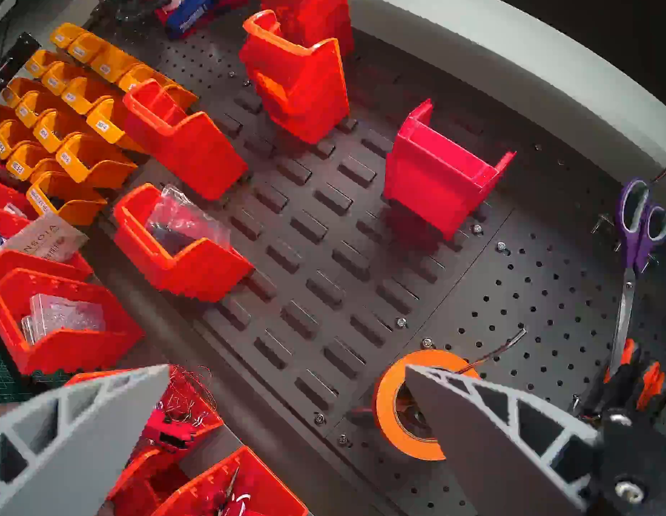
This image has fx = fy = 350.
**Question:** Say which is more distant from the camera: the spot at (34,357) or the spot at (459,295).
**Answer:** the spot at (459,295)

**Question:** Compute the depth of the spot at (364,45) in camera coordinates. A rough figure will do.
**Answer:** 543mm

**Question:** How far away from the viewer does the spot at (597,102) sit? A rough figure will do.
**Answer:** 591mm

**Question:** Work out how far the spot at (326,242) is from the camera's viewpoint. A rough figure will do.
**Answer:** 466mm

